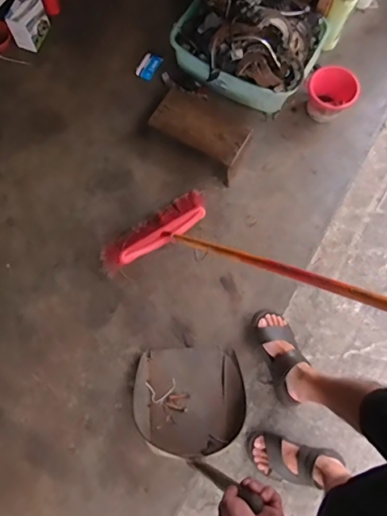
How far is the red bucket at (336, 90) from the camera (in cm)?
140.5
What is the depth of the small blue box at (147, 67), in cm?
157.5
